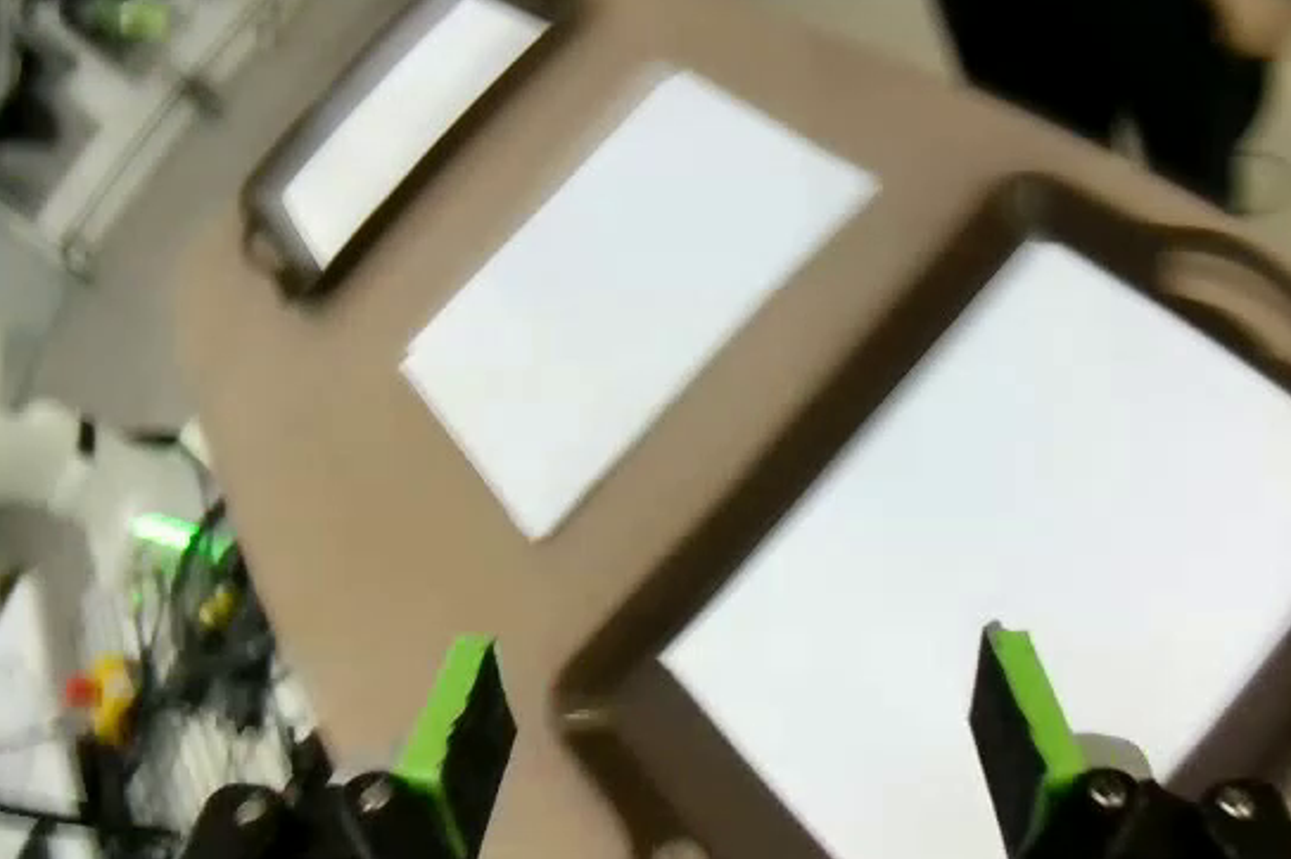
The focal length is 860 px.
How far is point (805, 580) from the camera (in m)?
0.408
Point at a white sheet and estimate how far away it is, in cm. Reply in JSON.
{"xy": [480, 34], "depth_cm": 76.8}
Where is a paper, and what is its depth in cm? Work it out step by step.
Location: (701, 205)
Opposite edges: (465, 452), (778, 124)
Apparent size = sqrt((778 - 465)^2 + (452 - 124)^2) = 453 px
Actual size ≈ 29.9 cm
Distance = focal length * actual size / apparent size = 860 * 29.9 / 453 = 56.8 cm
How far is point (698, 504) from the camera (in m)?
0.457
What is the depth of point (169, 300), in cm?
276.1
